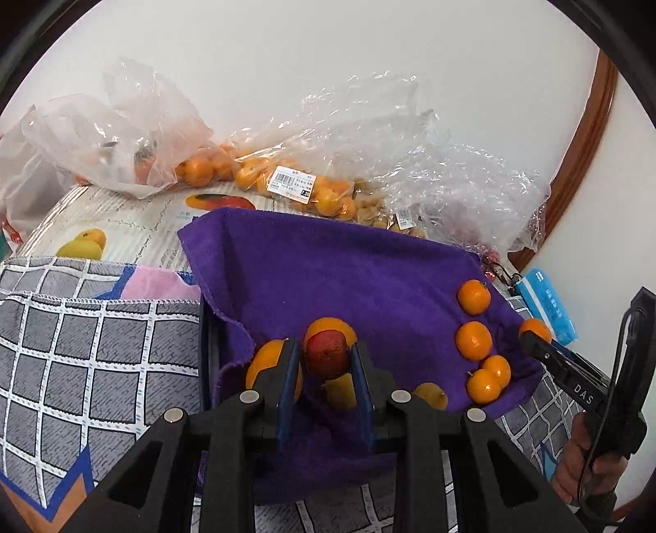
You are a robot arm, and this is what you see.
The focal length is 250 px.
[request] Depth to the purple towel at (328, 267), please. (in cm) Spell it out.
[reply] Twenty-four centimetres
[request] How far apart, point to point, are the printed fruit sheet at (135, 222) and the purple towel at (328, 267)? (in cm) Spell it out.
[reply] Twenty centimetres
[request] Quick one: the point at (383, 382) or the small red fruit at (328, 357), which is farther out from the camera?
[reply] The small red fruit at (328, 357)
